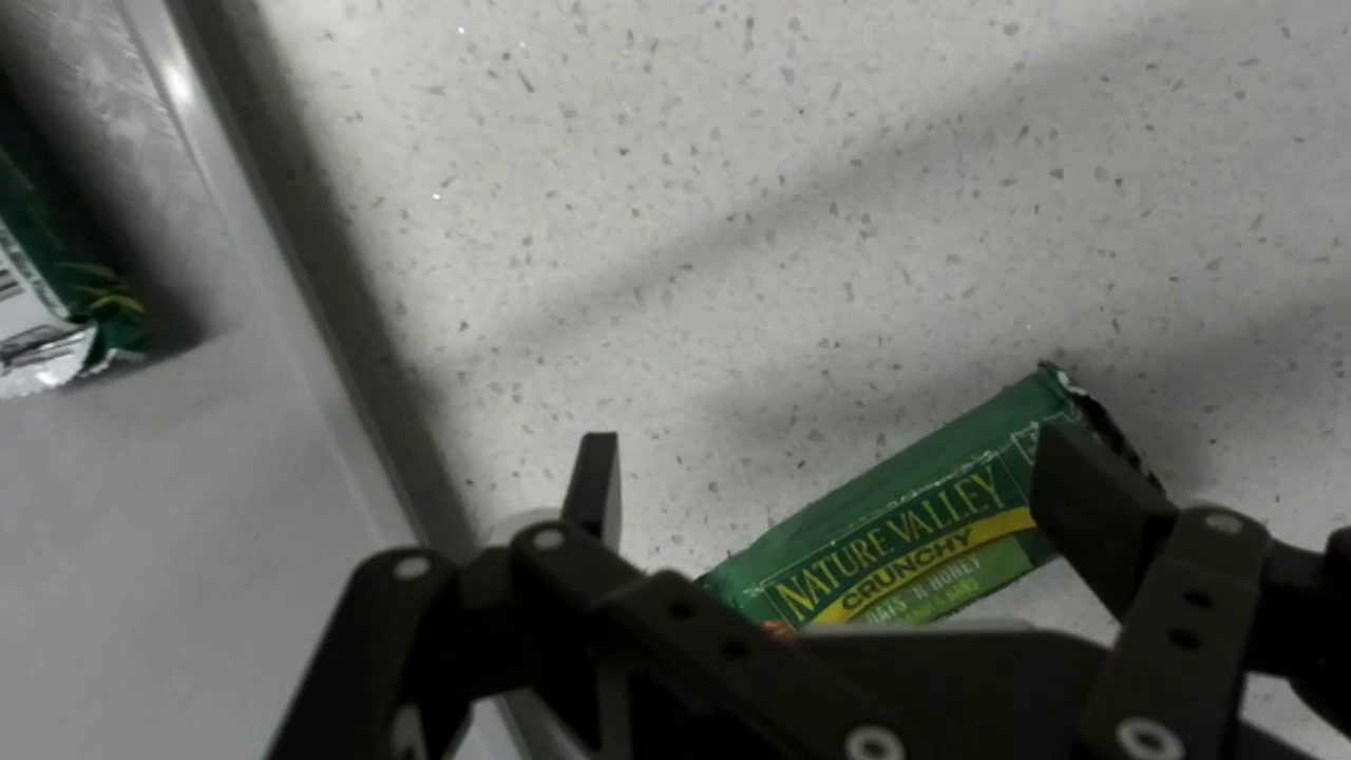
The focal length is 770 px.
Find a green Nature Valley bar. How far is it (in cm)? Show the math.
Location: (912, 542)
Edges: (884, 461), (970, 601)
Size in the image = √((970 - 884)² + (601 - 461)²) = 164 px
Real size ≈ 4.2 cm
Depth = focal length × real size / size in the image = 770 × 4.2 / 164 = 19.7 cm
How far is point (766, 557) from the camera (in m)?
0.199
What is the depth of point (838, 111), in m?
0.176
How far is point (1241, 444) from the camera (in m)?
0.201
